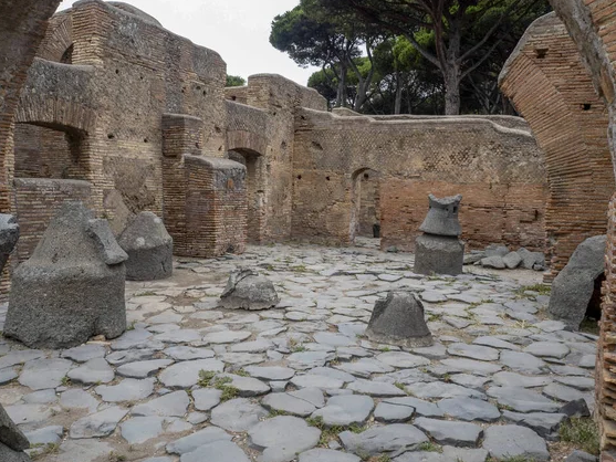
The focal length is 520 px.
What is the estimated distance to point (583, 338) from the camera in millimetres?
5392

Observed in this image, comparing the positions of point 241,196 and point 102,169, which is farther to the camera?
point 241,196

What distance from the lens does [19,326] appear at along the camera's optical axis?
450cm

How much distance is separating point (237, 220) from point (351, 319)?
5339mm

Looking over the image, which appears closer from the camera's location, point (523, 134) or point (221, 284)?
point (221, 284)

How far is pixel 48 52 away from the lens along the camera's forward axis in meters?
11.2

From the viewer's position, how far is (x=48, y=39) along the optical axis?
431 inches

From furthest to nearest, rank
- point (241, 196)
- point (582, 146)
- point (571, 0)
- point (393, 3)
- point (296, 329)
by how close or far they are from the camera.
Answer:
point (393, 3) → point (241, 196) → point (582, 146) → point (296, 329) → point (571, 0)

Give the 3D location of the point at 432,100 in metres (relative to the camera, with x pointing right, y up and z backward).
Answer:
(6.62, 6.95, -27.43)

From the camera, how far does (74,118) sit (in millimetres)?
8001

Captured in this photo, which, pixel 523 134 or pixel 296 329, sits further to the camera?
pixel 523 134

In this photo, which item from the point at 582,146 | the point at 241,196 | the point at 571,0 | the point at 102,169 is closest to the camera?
the point at 571,0

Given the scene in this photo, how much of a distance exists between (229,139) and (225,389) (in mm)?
8981

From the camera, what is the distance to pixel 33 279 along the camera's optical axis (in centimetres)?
446

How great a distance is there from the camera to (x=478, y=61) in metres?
20.5

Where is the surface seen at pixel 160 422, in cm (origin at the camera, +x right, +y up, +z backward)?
(-93, -121, -326)

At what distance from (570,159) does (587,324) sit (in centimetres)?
251

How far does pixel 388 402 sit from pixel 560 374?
169 centimetres

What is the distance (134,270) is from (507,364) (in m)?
5.44

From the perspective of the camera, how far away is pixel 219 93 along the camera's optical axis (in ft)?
38.3

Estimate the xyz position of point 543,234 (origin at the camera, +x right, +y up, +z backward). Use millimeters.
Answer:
(5205, -85, -11505)

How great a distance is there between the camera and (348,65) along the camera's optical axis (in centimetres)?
2883

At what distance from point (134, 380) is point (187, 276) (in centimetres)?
434
